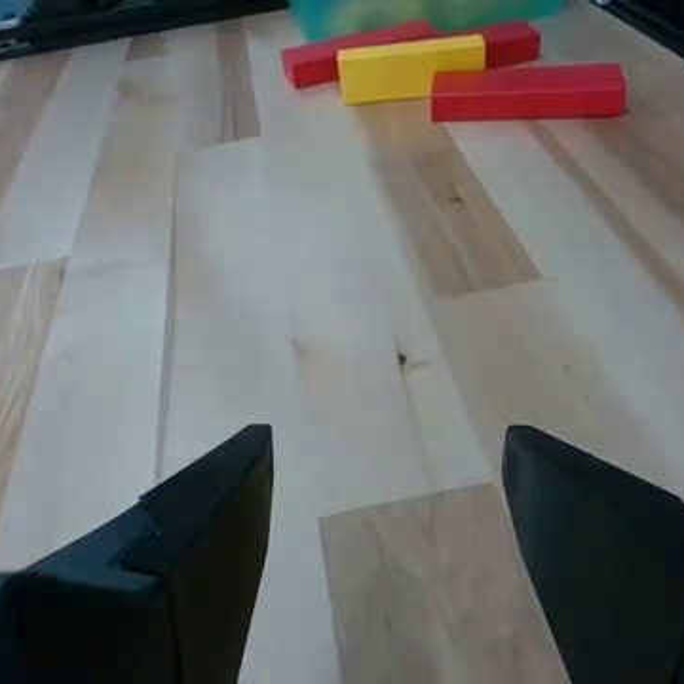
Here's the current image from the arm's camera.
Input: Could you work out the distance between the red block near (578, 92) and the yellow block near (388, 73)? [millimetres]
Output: Roughly 96 millimetres.
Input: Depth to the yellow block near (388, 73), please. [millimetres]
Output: Roughly 321 millimetres.
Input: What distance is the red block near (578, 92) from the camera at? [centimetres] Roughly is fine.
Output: Roughly 28 centimetres.
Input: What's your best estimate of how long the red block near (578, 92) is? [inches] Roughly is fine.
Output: Roughly 3 inches.
